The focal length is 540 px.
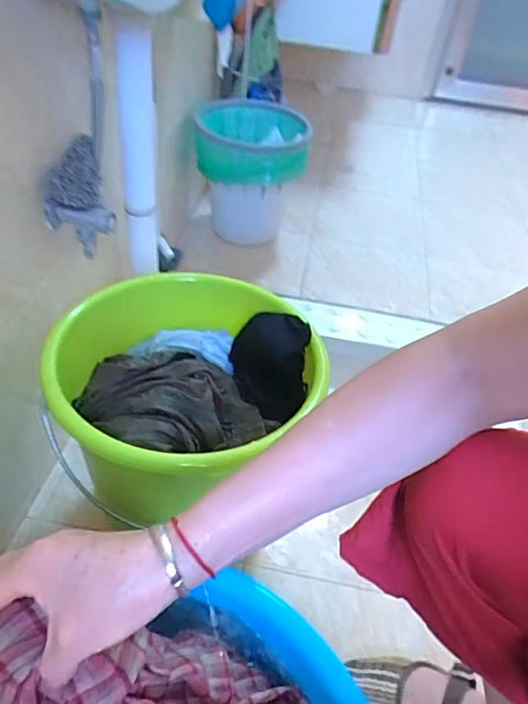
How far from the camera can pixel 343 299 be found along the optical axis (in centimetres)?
122.3

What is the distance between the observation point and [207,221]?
4.464 feet

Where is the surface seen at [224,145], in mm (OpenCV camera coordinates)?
(-82, -425, 1105)

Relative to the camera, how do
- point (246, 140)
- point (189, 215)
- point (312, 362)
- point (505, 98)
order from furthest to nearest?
point (505, 98) → point (189, 215) → point (246, 140) → point (312, 362)

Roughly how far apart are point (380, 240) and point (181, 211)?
50.8 centimetres

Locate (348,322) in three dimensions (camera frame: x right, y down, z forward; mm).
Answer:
(186, -66, 1175)

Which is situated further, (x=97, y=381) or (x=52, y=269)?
(x=52, y=269)

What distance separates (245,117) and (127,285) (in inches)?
27.33

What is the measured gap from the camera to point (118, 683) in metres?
0.343

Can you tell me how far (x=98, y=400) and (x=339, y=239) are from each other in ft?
3.095

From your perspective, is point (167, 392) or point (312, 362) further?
point (312, 362)

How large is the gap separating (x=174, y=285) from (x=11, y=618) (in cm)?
45.7

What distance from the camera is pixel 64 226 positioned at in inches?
27.19

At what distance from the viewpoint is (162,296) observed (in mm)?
721

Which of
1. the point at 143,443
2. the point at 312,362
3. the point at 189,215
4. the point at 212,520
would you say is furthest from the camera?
the point at 189,215

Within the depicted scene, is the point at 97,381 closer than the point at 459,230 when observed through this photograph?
Yes

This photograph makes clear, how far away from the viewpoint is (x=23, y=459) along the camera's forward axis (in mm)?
741

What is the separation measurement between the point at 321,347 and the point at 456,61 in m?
2.201

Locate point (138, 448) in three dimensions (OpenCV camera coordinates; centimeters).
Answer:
(-11.8, 9.1, 50.5)

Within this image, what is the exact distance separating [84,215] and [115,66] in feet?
0.743

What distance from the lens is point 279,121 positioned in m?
1.303

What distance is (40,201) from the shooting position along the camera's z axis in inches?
25.97

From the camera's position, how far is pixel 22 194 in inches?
24.08
